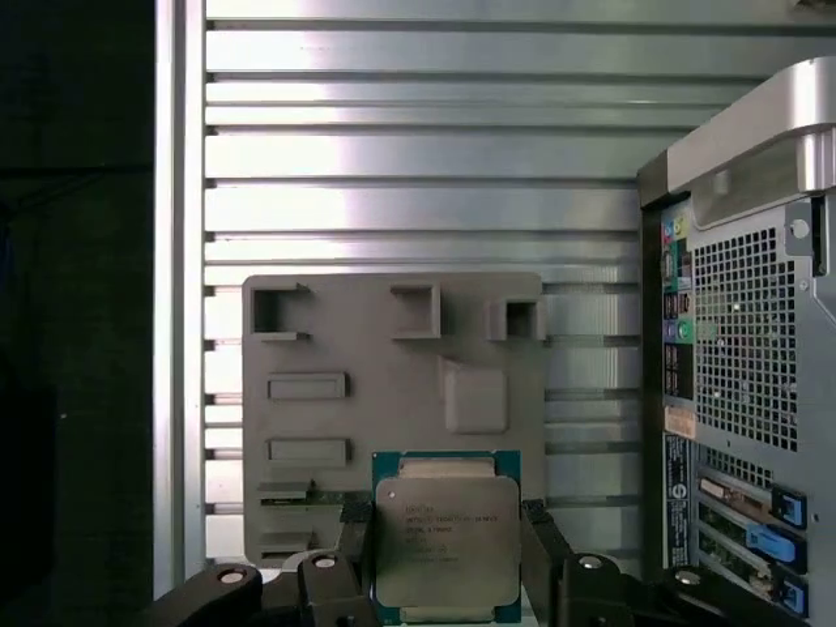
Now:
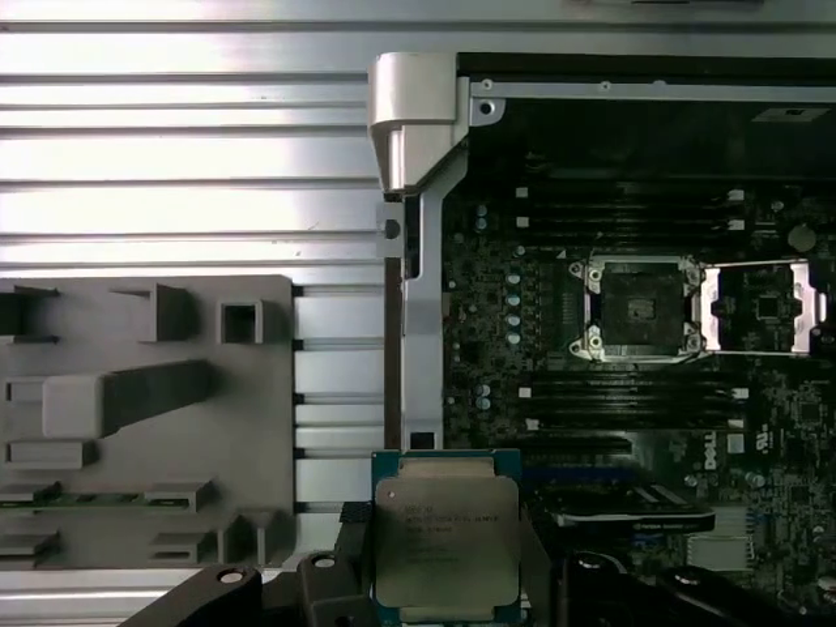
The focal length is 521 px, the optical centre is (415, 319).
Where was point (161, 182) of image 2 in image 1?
[409, 180]
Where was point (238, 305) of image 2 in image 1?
[517, 301]
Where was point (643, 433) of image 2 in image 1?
out of view
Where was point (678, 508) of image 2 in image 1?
out of view
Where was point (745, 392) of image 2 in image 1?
out of view
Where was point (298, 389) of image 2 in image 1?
[547, 386]
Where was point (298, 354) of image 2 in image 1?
[547, 351]
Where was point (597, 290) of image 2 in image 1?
out of view
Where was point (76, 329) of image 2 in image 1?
[329, 327]
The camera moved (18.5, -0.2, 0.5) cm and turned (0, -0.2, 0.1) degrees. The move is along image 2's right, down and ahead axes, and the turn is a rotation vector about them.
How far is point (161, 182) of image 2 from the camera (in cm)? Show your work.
Match in image 1: (409, 180)
Lens distortion: small
With the camera's turn undone = (409, 180) rotated by (0, 0.2, -0.1) degrees = (411, 180)
Parallax in x = 411 - 161 = 250 px
Pixels from centre = 411 - 415 = -4 px
Depth = (focal length * move right - pixels from centre * move ahead) / parallax = (521 * 18.5 - (-4) * 0.5) / 250 = (9638.5 - (-2)) / 250 = 9640.5 / 250 = 38.6 cm
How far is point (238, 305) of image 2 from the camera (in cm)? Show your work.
Match in image 1: (517, 301)
Lens distortion: small
With the camera's turn undone = (517, 301) rotated by (0, 0.2, -0.1) degrees = (519, 301)
Parallax in x = 519 - 238 = 281 px
Pixels from centre = 519 - 415 = 104 px
Depth = (focal length * move right - pixels from centre * move ahead) / parallax = (521 * 18.5 - 104 * 0.5) / 281 = (9638.5 - 52) / 281 = 9586.5 / 281 = 34.1 cm
